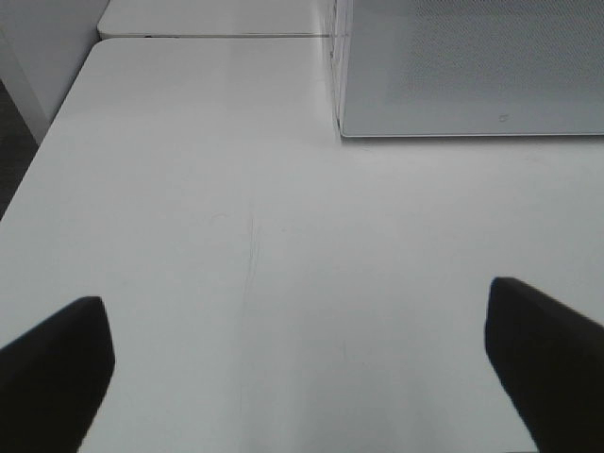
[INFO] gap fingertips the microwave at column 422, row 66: 39.8 cm.
